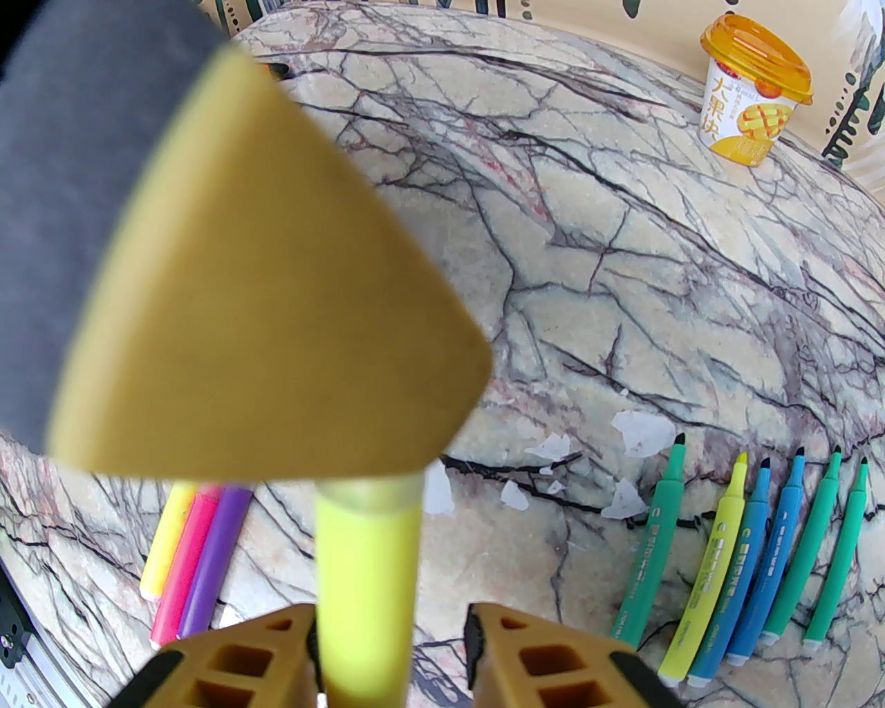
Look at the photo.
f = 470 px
Taking the gripper as zero, is the pink pen at (170, 608)'s sideways error toward the camera's right or left?
left

Looking through the camera, which side of the green felt pen at (653, 554) does the pink pen at (170, 608) sit on, right or left?
left

Treated as a south-up map, would the purple pen at (235, 500) lie to the north of the pink pen at (170, 608)?
no

If the photo is trimmed a little at a time from the bottom, which of the purple pen at (235, 500) or the pink pen at (170, 608) gets cut off first?
the pink pen

